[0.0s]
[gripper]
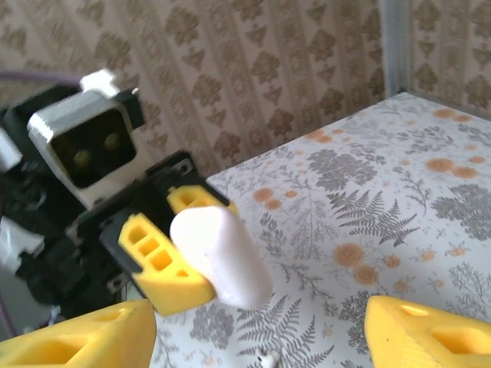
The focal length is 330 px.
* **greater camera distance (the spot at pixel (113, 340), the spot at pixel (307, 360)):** the spot at pixel (307, 360)
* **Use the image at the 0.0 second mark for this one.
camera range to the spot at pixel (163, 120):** 0.717 m
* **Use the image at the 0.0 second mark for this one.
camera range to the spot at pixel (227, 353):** 0.379 m
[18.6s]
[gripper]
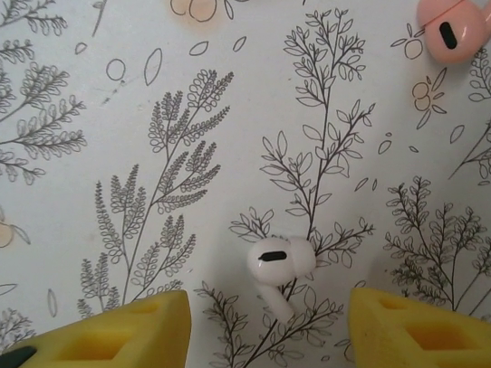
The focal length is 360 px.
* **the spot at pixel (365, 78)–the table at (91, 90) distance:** 0.084 m
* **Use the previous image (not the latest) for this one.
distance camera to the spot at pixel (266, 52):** 0.713 m
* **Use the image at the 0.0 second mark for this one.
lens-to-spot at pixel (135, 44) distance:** 0.635 m
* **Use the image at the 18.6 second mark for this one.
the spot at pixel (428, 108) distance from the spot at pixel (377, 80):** 0.019 m
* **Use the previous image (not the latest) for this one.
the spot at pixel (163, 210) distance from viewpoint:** 0.226 m
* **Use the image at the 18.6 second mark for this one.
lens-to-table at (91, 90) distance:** 0.109 m
